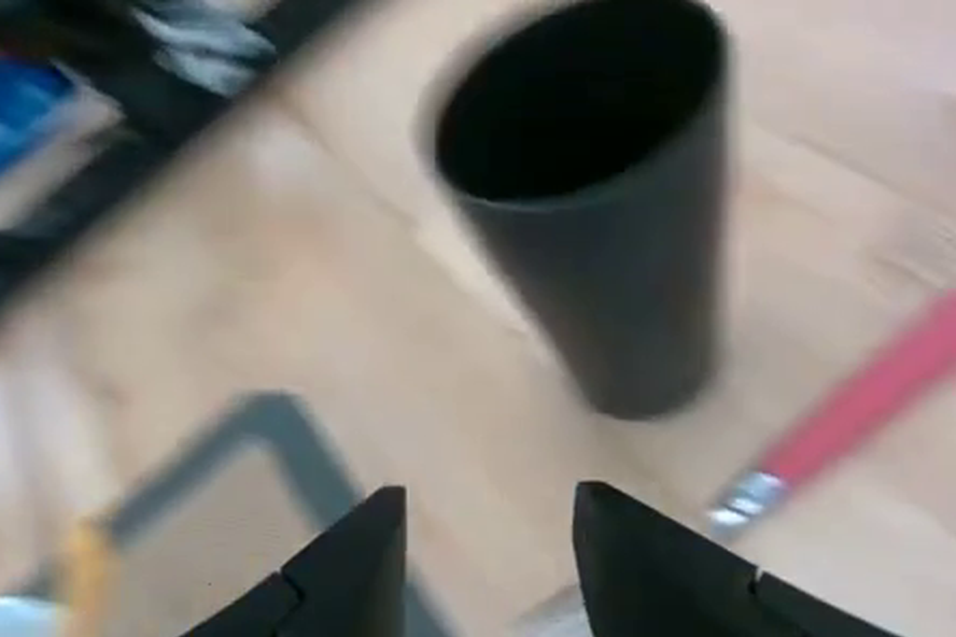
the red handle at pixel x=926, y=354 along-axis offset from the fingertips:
4.8 inches.
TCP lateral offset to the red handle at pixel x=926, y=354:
Right: 6.1 inches.
